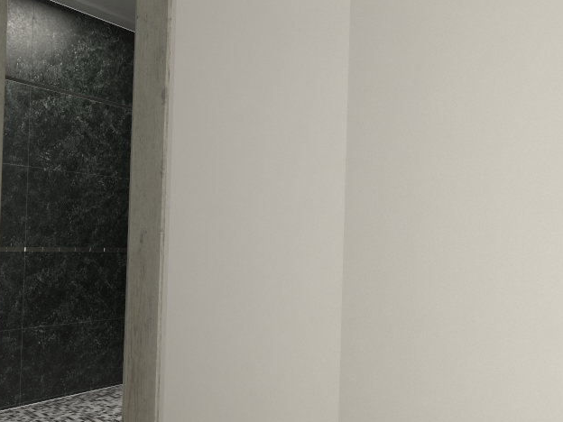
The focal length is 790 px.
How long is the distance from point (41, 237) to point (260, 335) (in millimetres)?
3282

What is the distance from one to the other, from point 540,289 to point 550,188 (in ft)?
0.99

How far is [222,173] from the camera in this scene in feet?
9.81

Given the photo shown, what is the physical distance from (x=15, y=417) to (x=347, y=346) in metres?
3.32

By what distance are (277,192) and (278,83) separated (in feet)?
1.29

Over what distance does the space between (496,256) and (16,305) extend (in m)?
4.05

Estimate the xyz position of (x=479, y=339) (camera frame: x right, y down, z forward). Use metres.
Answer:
(0.61, 0.40, 2.37)

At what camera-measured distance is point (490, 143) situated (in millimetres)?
2375

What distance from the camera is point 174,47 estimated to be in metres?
3.13

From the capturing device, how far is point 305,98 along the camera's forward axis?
9.27ft

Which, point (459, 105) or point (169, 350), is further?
point (169, 350)

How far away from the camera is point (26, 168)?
18.5ft

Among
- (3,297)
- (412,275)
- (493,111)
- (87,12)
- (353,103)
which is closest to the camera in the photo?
(493,111)

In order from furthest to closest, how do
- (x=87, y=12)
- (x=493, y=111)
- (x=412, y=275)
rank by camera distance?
(x=87, y=12) → (x=412, y=275) → (x=493, y=111)

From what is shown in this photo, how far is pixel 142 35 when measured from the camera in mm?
3232

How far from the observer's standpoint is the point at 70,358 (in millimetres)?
5977

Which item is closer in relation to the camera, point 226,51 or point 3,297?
point 226,51

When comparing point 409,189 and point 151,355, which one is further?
point 151,355

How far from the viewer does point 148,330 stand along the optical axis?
313cm

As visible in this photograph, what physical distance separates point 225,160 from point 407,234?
0.80m

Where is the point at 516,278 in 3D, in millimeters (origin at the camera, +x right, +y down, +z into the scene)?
(704, 202, 2296)

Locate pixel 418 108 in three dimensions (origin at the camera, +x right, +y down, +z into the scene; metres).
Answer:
(0.45, -0.34, 2.55)

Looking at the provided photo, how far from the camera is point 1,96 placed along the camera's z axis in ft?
13.5
